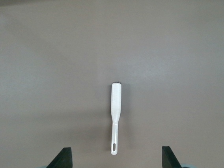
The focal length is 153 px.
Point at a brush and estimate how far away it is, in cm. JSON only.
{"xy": [115, 104], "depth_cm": 61.8}
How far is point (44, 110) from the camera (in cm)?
64.7
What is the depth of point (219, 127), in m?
0.665
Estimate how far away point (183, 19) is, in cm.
63.4
